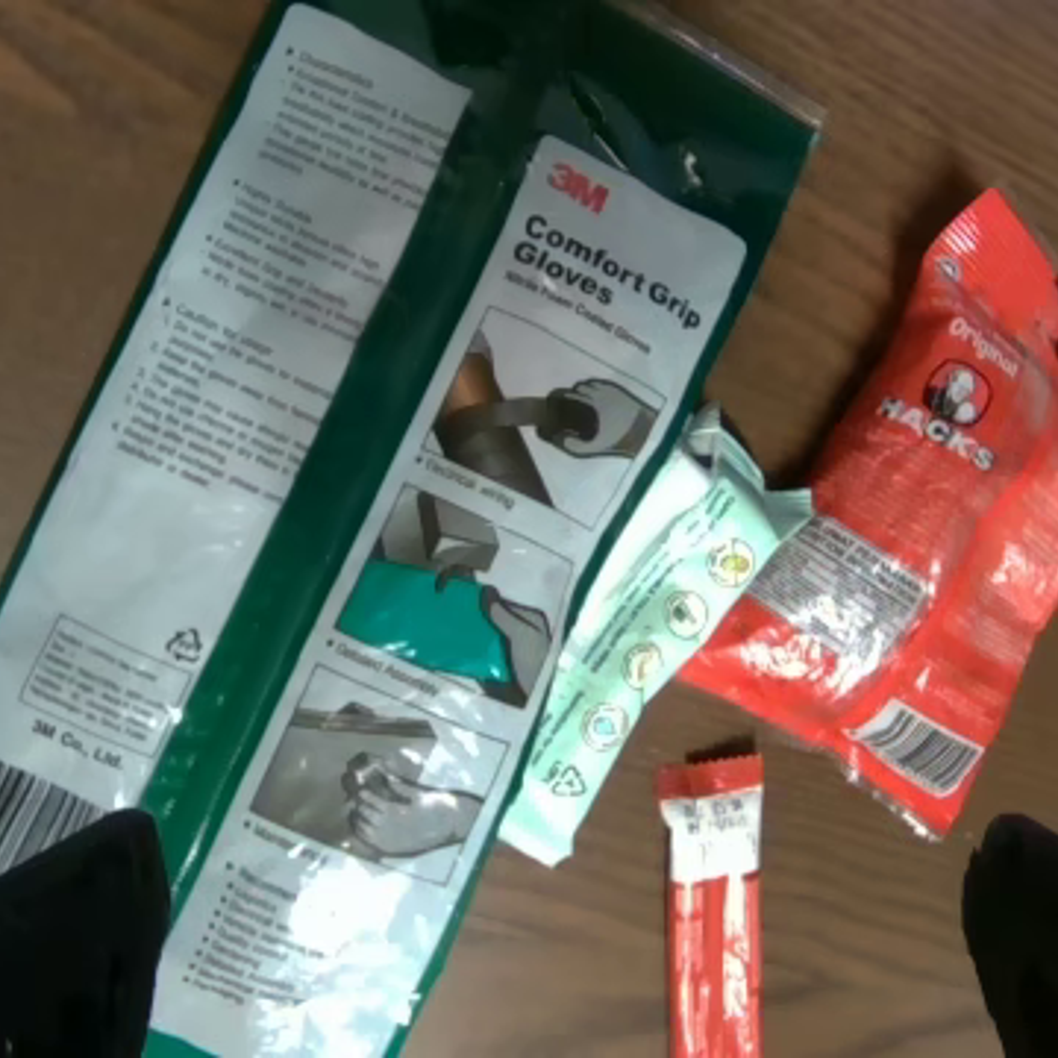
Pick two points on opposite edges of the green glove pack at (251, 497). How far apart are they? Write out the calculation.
Physical size ~ 12.6 cm
Endpoints: (81, 417), (557, 643)
Apparent size = sqrt((557 - 81)**2 + (643 - 417)**2) = 527 px
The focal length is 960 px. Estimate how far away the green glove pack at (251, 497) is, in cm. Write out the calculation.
Distance from the camera = focal length * physical size / apparent size = 960 * 12.6 / 527 = 23.0 cm
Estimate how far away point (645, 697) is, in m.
0.26
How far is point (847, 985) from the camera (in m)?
0.32
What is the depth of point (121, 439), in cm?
22.7
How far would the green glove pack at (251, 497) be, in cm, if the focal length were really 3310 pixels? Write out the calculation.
Distance from the camera = focal length * physical size / apparent size = 3310 * 12.6 / 527 = 79.1 cm
